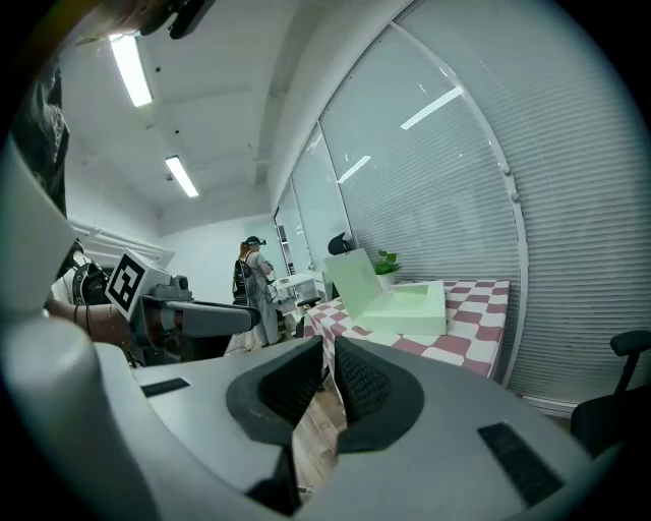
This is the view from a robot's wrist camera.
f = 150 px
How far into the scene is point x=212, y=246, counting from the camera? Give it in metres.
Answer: Point x=212, y=246 appears at a camera distance of 3.46 m.
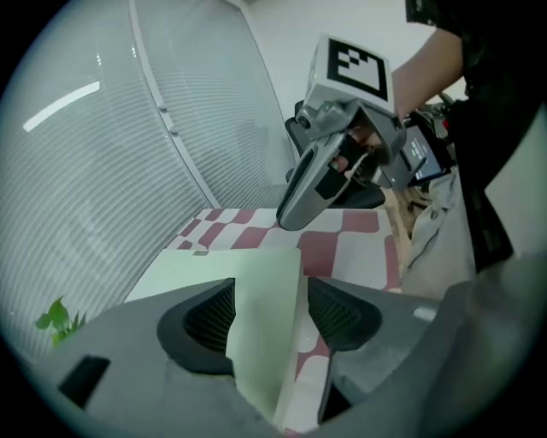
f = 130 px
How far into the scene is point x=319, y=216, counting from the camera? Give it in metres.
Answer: Point x=319, y=216 appears at a camera distance of 0.26 m.
